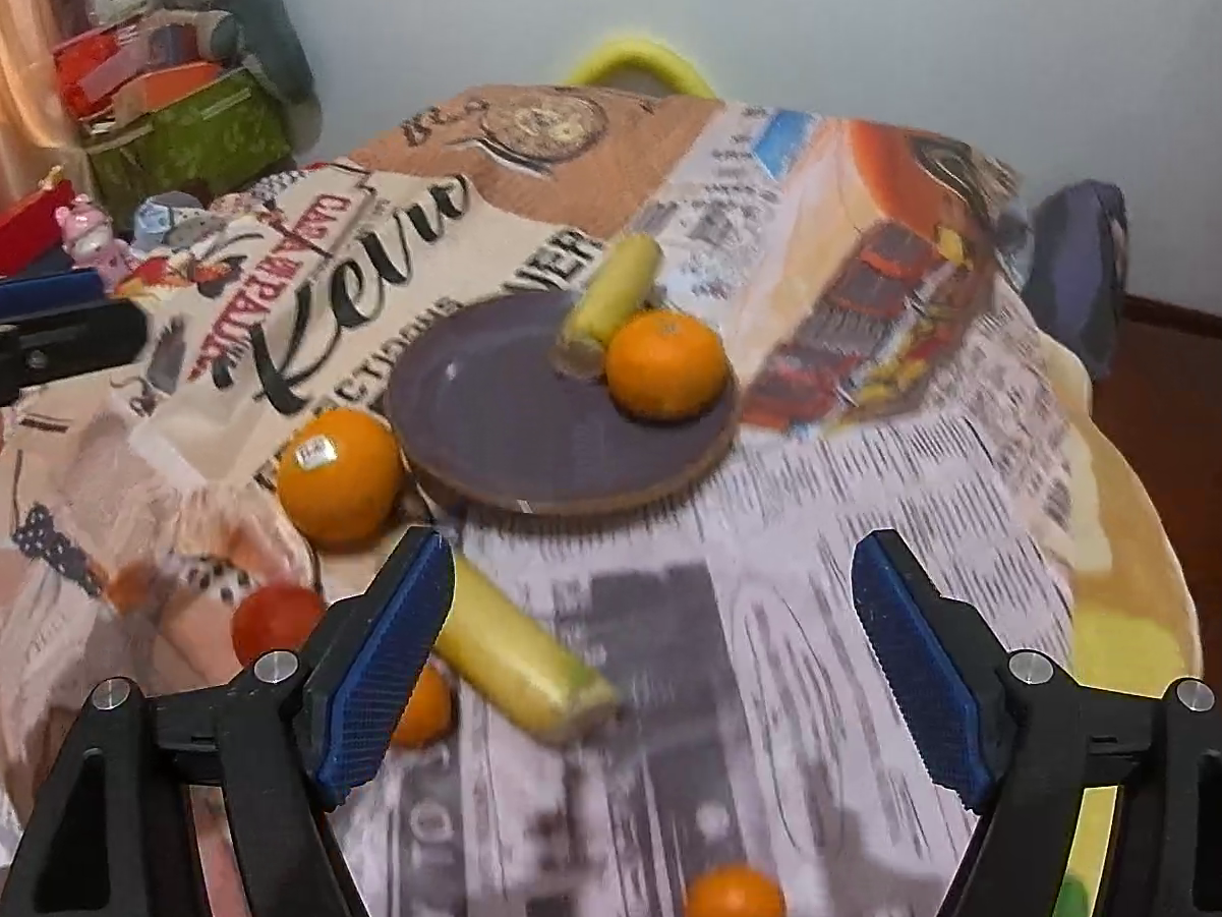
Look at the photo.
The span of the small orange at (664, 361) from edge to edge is 0.065 metres.
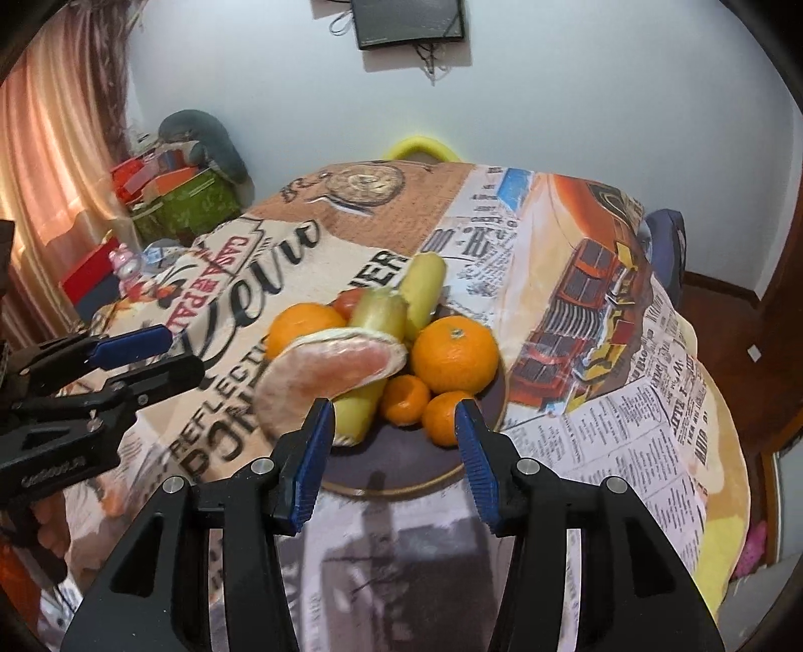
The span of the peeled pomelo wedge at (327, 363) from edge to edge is 0.040 metres.
